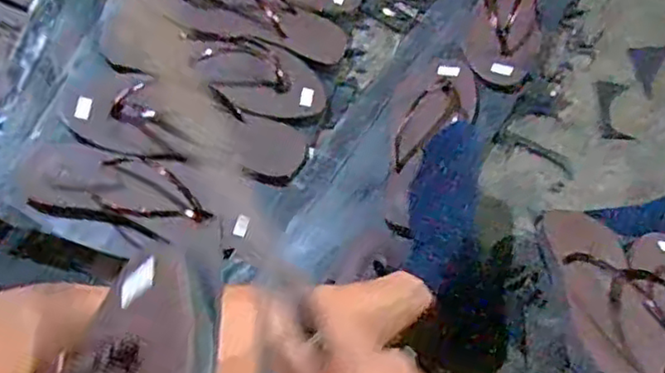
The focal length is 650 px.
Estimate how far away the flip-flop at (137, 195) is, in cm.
67.3
